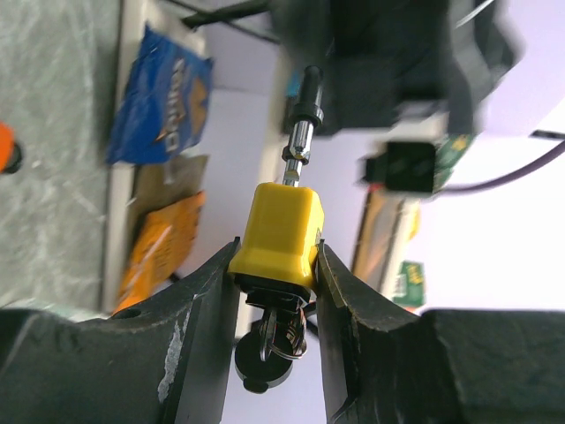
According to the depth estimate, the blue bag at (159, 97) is 465 millimeters from the camera.
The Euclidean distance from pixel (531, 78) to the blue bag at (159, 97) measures 853 millimeters.
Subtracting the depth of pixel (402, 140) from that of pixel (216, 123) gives 703 millimeters.
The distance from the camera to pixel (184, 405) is 74 millimeters.
